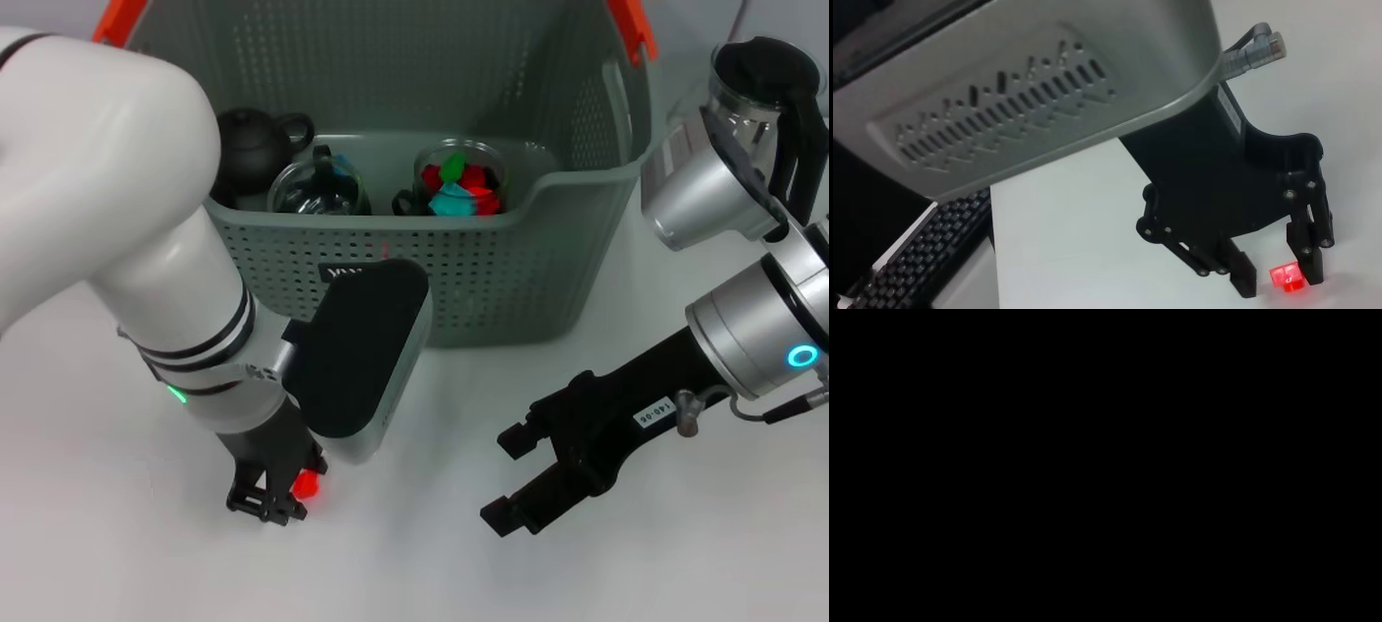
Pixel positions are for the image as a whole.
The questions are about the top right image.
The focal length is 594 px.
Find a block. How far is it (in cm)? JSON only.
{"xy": [1287, 276], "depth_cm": 30.6}
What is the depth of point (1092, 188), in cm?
44.0
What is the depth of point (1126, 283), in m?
0.372
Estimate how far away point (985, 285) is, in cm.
74.1
